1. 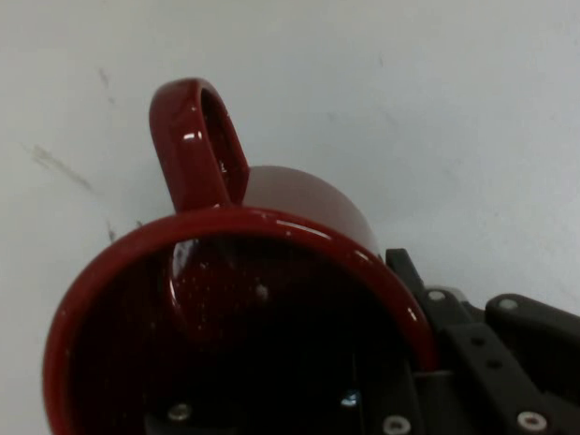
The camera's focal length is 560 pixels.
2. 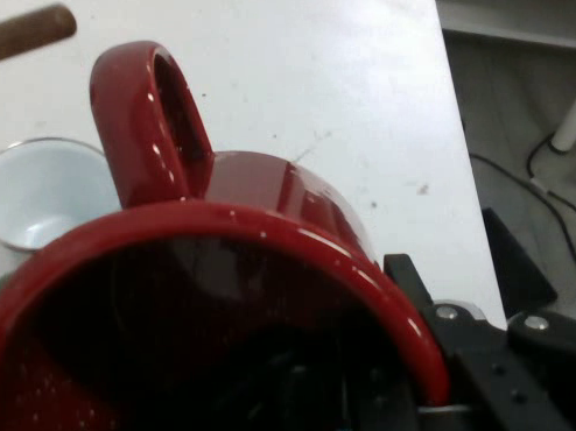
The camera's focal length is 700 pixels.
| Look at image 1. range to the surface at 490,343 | 11.6 centimeters |
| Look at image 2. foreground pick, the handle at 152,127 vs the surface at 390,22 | The handle at 152,127 |
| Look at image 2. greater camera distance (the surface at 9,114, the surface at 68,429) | The surface at 9,114 |
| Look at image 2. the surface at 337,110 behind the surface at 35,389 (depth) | 44.2 centimeters |
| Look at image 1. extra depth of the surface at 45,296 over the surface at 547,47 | 4.5 centimeters |
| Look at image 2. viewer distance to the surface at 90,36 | 59.6 centimeters |
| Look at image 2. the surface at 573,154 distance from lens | 141.9 centimeters |
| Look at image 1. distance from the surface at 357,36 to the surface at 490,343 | 16.4 centimeters |
